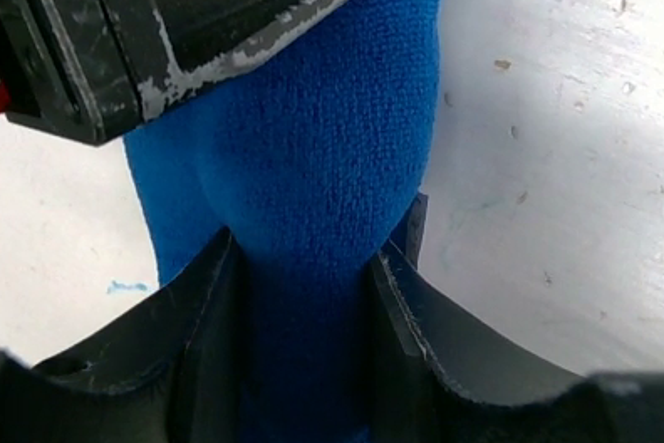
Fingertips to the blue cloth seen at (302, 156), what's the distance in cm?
4.0
